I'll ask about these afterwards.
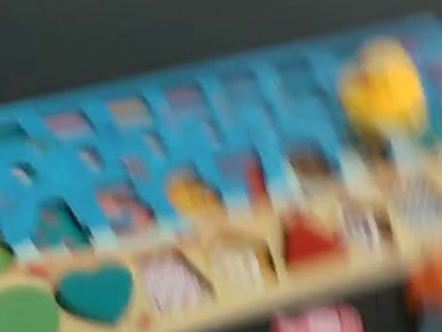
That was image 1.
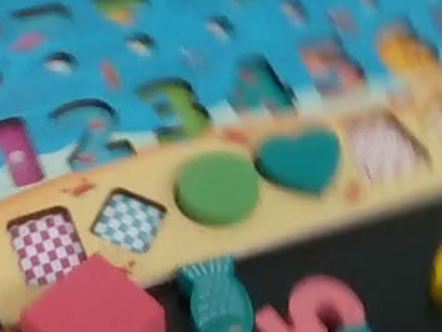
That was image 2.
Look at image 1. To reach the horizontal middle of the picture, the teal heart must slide right.
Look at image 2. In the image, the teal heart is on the right.
